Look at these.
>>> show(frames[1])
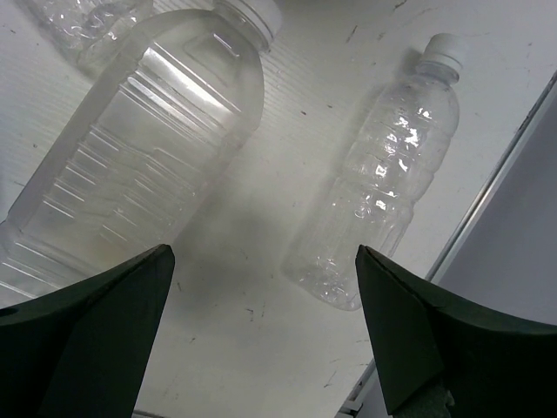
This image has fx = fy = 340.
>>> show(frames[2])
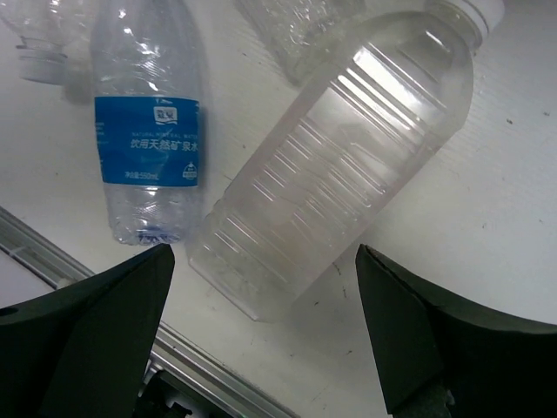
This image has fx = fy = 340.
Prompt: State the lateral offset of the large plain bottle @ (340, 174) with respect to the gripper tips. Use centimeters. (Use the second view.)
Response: For the large plain bottle @ (340, 174): 4.0 cm to the right.

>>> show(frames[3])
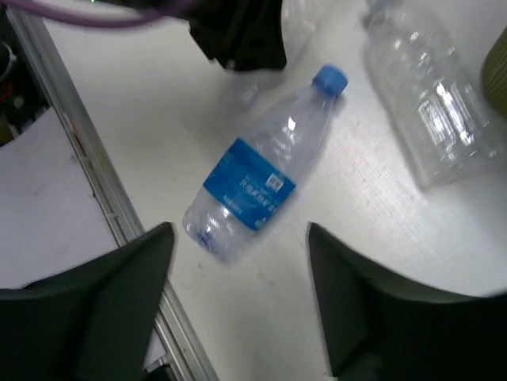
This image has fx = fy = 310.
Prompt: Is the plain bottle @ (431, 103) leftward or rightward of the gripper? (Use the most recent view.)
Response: Right, no doubt.

